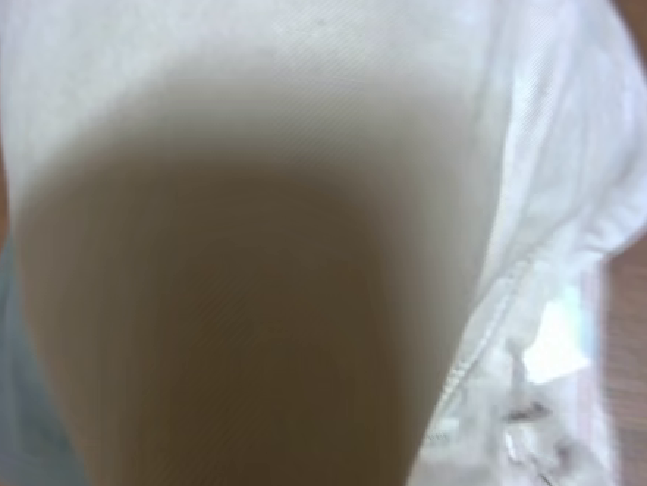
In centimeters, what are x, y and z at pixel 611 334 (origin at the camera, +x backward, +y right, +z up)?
(-26.9, 15.3, -4.9)

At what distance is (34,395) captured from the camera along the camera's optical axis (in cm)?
24.6

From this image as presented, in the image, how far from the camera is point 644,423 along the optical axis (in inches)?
10.04

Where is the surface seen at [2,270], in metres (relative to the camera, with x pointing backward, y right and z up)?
(-0.280, -0.203, -0.018)

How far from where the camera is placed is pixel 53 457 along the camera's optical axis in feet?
0.78

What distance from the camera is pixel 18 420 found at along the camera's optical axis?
24.3 cm

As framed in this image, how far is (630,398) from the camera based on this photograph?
259 millimetres

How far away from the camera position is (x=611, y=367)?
10.38 inches

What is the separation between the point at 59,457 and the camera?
9.33 inches

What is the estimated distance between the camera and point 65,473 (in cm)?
23.4

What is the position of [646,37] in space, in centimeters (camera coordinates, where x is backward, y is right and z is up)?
(-22.1, 13.9, 8.9)

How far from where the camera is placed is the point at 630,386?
0.854 ft
